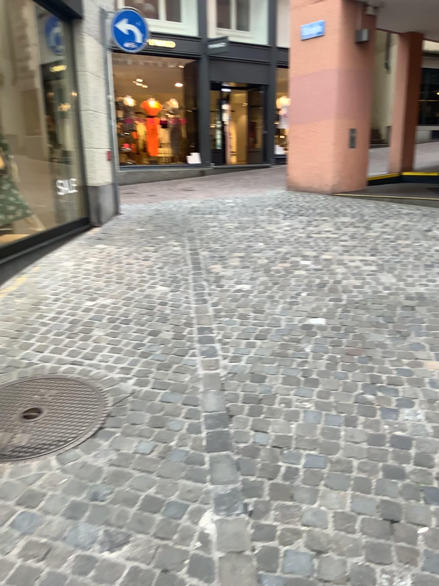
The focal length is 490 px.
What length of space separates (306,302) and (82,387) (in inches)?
71.6

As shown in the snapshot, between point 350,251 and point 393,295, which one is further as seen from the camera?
point 350,251

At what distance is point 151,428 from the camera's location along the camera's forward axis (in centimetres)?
234

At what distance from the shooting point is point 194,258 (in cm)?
488

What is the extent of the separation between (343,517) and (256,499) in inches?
13.1

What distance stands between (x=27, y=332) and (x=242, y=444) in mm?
1839

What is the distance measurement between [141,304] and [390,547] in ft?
8.29

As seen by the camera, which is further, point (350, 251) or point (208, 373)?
point (350, 251)

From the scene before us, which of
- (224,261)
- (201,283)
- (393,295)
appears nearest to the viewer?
(393,295)

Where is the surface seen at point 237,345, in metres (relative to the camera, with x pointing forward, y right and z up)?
(3.13, 0.12, -0.38)

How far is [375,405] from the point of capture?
2.43 meters

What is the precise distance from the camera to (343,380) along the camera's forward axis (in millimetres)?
2668

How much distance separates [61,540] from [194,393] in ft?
3.43

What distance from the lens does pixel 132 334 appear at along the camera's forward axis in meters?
3.29

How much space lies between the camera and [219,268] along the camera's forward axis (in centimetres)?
460

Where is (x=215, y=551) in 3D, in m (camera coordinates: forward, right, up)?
(1.69, -0.01, -0.92)

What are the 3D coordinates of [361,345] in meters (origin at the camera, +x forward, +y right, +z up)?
(3.03, 0.89, -0.37)

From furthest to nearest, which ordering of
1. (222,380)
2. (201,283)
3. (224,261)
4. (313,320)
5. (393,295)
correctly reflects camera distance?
(224,261), (201,283), (393,295), (313,320), (222,380)

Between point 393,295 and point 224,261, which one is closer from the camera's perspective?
point 393,295

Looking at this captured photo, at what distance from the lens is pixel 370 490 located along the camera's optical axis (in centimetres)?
191

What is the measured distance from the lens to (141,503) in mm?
1886

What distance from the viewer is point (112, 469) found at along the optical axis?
2.07 meters

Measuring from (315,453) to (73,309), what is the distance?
2.23m
